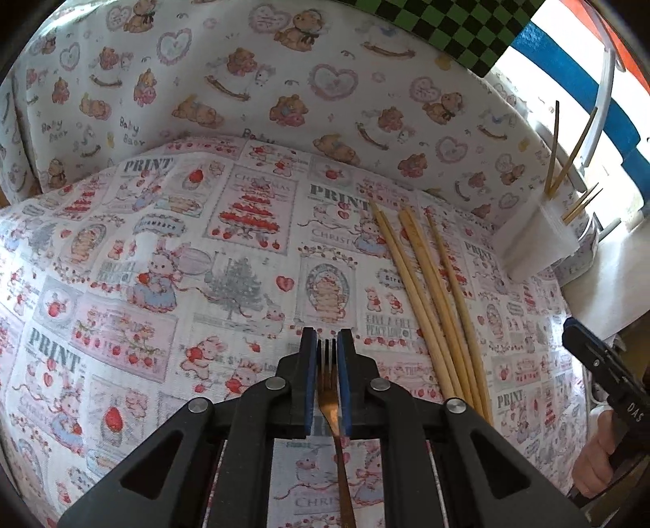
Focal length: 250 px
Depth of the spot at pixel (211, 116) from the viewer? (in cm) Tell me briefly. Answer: Somewhere near 16.6 centimeters.
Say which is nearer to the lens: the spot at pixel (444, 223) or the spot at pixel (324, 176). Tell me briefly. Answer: Closer: the spot at pixel (324, 176)
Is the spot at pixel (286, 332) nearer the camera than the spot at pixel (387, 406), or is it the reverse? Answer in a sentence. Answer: It looks like the spot at pixel (387, 406) is nearer.
